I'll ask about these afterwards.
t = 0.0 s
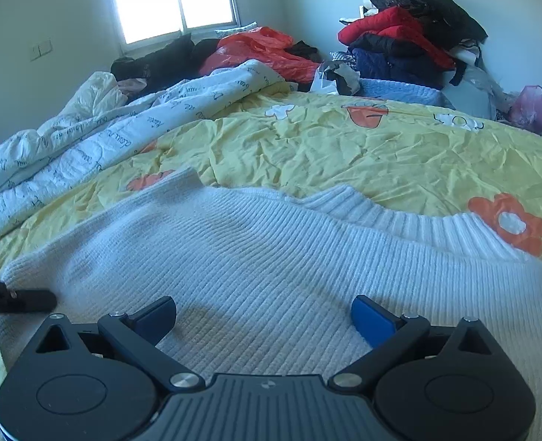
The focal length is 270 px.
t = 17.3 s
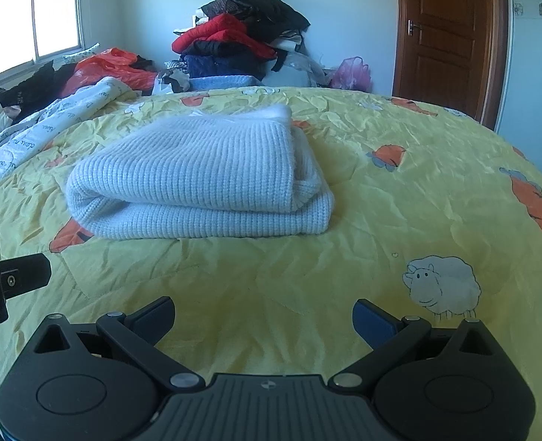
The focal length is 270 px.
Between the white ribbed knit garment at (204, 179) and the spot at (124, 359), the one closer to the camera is the spot at (124, 359).
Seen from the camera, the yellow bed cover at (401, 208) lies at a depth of 260 millimetres.
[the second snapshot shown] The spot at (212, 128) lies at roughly 291 millimetres from the camera.
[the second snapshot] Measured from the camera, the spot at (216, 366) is 143 millimetres away.
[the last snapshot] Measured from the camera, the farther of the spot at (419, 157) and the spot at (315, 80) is the spot at (315, 80).
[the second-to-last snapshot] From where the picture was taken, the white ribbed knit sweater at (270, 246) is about 186 millimetres away.
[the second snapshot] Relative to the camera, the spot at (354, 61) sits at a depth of 1760 millimetres.
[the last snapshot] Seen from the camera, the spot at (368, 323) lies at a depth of 108 millimetres.
